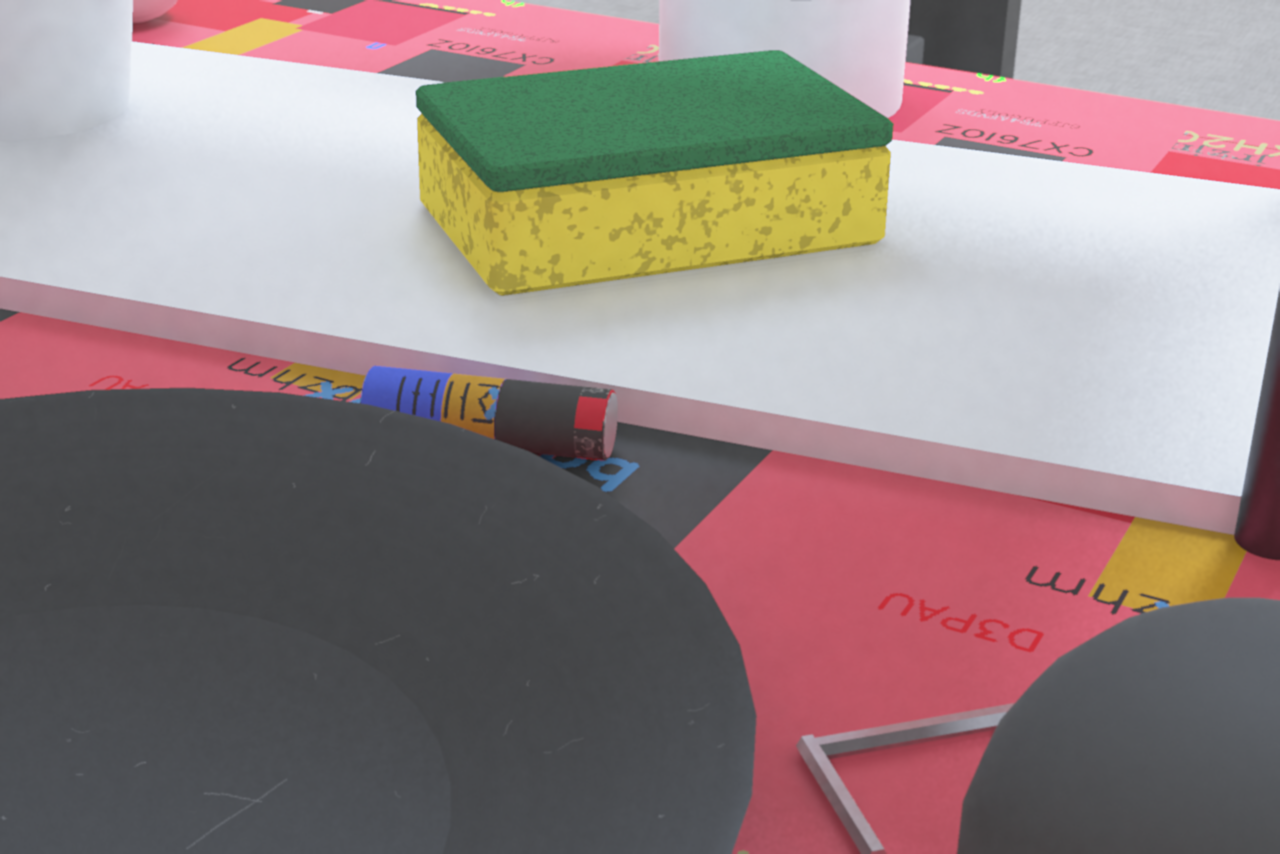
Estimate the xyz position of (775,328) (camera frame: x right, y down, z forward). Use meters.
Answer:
(0.030, -0.022, 0.418)

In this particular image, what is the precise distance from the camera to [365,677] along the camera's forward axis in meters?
0.305

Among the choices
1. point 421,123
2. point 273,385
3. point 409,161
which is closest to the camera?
point 273,385

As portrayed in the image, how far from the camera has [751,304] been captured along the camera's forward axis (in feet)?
1.408

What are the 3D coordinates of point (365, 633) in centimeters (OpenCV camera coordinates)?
(-4.5, 3.4, 31.4)

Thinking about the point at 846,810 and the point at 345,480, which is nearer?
the point at 846,810

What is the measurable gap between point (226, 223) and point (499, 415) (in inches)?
5.11

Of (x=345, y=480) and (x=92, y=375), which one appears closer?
(x=345, y=480)

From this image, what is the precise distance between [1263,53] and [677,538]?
146.79 inches

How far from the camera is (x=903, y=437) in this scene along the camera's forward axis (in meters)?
0.373

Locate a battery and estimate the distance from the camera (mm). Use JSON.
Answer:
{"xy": [503, 409], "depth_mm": 374}

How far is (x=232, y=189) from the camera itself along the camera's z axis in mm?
490

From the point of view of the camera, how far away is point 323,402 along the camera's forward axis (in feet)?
1.141

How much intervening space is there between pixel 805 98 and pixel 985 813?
0.912 feet

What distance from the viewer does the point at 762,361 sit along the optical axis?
40.3 cm

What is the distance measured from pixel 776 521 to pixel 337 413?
8.4cm

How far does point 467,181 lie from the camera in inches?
17.08

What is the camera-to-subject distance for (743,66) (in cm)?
48.6
